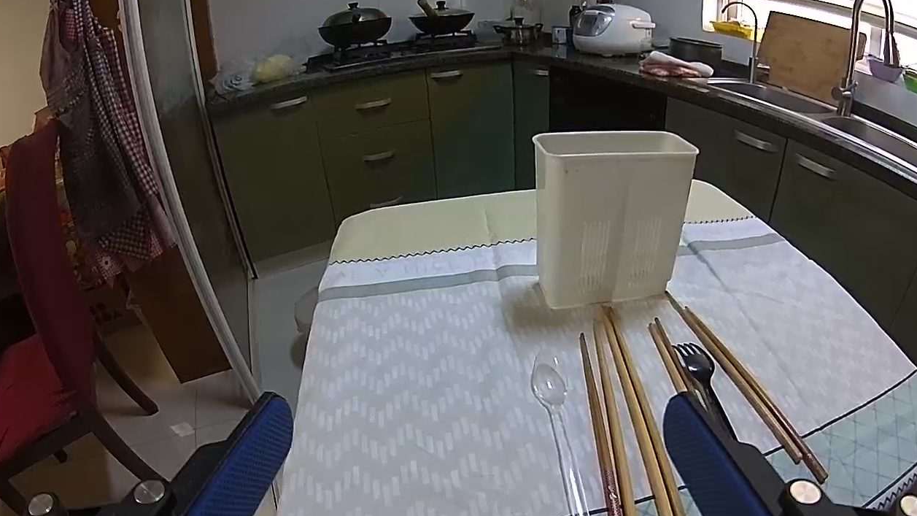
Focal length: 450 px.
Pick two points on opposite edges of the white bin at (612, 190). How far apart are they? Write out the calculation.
Real size ≈ 16.6 cm
Edge pixels: (615, 131), (619, 300)
Size in pixels = √((619 − 615)² + (300 − 131)²) = 169 px
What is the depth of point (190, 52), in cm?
127.7
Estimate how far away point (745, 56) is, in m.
1.338
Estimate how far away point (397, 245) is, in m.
0.558
